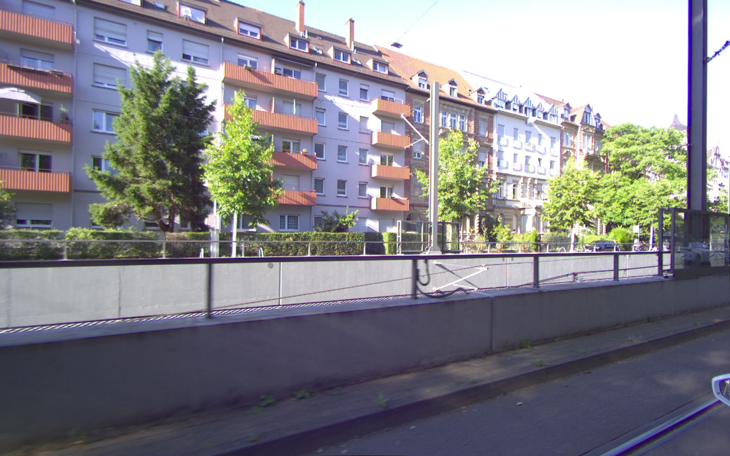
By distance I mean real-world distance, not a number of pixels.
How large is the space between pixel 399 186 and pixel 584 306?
3146cm

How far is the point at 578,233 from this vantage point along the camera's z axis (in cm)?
4645

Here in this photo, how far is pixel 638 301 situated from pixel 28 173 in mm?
28897

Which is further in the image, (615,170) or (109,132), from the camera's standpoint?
(615,170)

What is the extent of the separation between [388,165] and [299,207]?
360 inches

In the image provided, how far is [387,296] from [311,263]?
308 cm

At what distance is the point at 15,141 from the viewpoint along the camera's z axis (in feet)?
72.5

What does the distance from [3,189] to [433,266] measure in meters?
21.3

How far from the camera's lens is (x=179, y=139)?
21.4m

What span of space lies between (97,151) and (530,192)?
144 ft

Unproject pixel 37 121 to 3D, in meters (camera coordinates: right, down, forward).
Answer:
(-19.24, -6.10, 21.82)

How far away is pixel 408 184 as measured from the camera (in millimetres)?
36785

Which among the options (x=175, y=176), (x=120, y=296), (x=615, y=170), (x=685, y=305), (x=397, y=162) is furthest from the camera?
(x=615, y=170)

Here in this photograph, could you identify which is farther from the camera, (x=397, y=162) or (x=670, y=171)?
(x=670, y=171)

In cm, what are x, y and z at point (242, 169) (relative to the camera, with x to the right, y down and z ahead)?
(-613, -290, 1836)

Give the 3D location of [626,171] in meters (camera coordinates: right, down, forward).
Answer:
(33.21, -7.29, 48.14)

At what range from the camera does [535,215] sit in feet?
146

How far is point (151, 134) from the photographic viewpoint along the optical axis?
2040 cm

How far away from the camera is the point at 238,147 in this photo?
18.3 meters

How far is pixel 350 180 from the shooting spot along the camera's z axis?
33.6 meters

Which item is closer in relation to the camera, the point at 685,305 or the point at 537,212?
the point at 685,305

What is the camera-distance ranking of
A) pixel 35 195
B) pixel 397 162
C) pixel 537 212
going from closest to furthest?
1. pixel 35 195
2. pixel 397 162
3. pixel 537 212

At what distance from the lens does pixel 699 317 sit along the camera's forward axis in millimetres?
6120
